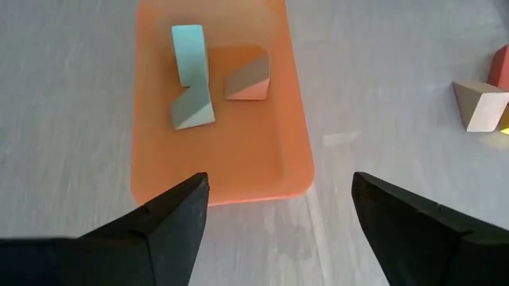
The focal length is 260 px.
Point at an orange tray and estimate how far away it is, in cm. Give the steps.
Position in the image: (250, 148)
Endpoints: (222, 21), (222, 203)
Size in pixels = 203 - 21 = 182 px
Real size: about 17.8 cm
Depth = focal length * real size / size in pixels = 260 * 17.8 / 182 = 25.4 cm
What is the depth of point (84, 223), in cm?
23.0
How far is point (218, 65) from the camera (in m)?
0.279
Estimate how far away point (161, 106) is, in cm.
25.1
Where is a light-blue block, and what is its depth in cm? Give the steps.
Position in the image: (188, 32)
Endpoints: (186, 25), (195, 78)
Size in pixels = sqrt((195 - 186)^2 + (78 - 25)^2) = 54 px
Real size: about 4.9 cm
Depth = focal length * real size / size in pixels = 260 * 4.9 / 54 = 23.6 cm
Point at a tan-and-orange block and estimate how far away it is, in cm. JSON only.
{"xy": [246, 83], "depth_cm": 24.5}
